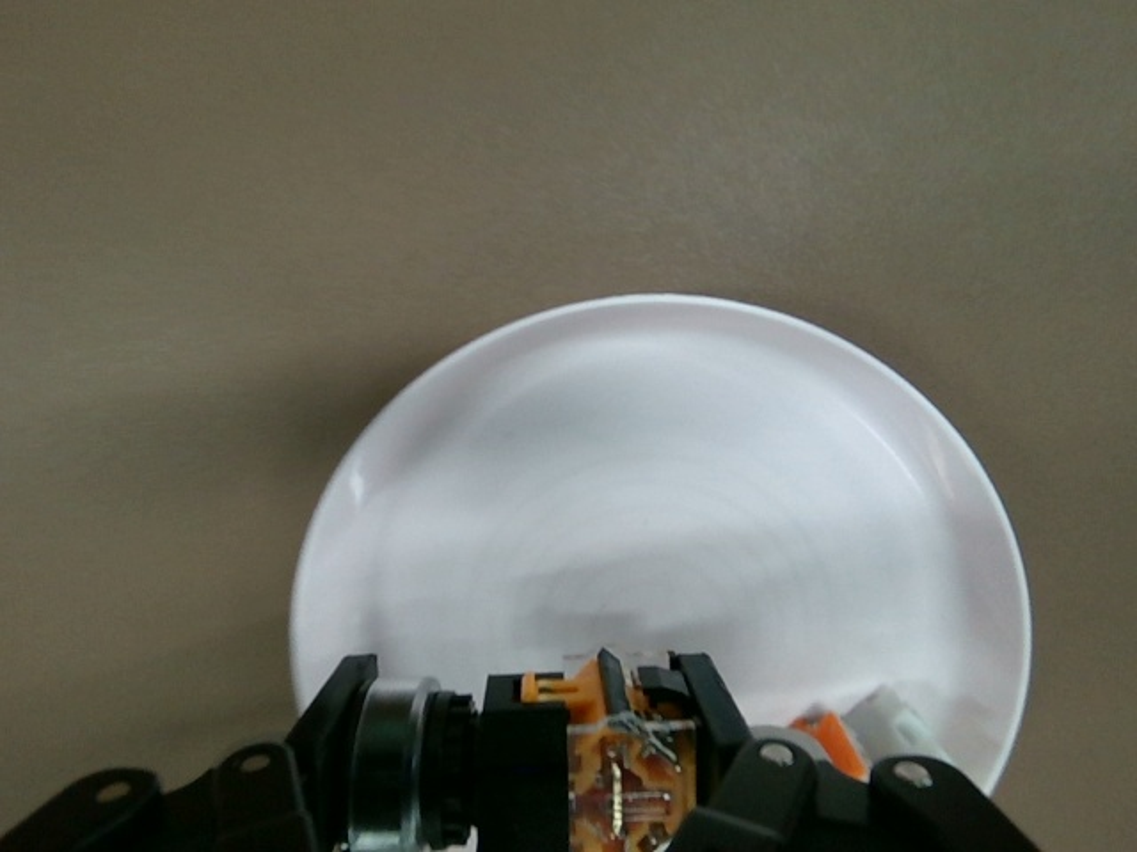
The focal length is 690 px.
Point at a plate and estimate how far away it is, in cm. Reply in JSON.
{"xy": [629, 471], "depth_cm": 18.3}
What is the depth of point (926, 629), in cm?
18.7
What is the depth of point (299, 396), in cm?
18.4
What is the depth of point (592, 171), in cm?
17.1
